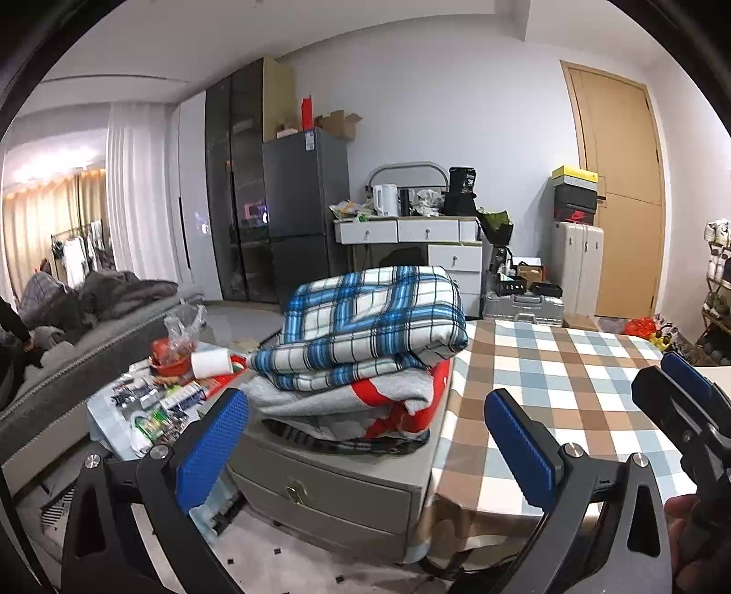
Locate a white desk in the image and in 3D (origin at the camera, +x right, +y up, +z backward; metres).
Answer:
(411, 233), at (0.269, 0.439, -1.528)

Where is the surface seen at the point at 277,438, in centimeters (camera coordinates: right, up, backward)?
(-10.9, -15.9, -31.4)

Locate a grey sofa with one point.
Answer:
(92, 329)

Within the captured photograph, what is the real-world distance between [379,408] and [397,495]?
115 mm

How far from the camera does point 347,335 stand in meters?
0.247

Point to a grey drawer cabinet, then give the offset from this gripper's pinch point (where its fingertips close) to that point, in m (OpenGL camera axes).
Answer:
(329, 494), offset (-0.044, -0.200, -0.173)

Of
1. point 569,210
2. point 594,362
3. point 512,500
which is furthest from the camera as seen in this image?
point 569,210

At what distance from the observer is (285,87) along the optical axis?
164.5 cm

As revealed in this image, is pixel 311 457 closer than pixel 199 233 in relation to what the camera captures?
Yes

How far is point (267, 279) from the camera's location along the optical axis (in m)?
2.022

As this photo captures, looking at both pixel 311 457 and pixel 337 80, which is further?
pixel 337 80

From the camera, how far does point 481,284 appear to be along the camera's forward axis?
4.946ft

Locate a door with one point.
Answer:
[626, 192]

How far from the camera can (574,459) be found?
5.6 cm

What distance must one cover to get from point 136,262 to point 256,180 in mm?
1407

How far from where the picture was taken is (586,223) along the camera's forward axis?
1.178 meters

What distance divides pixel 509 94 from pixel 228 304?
2775 mm

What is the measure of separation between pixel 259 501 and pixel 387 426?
1.205 ft

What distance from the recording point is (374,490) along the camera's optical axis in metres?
0.268

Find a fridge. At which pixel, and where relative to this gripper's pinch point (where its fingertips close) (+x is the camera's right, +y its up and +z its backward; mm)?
(306, 206), offset (-355, 686, -1497)

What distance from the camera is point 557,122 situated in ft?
4.012

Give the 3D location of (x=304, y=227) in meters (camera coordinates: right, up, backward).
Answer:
(-0.380, 0.531, -1.689)
